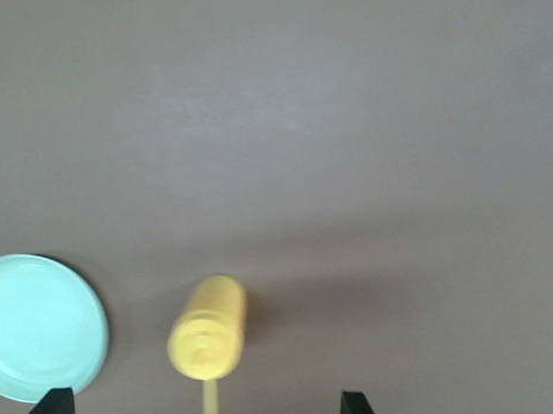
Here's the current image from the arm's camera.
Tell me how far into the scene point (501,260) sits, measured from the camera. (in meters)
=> It's roughly 0.581 meters from the lens.
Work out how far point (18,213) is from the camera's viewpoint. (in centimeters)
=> That's 55.3 centimeters.
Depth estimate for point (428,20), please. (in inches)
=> Approximately 21.7 inches.
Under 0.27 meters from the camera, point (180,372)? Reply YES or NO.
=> NO
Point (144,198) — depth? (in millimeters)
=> 557 millimeters, roughly.
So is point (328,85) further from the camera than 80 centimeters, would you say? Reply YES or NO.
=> NO
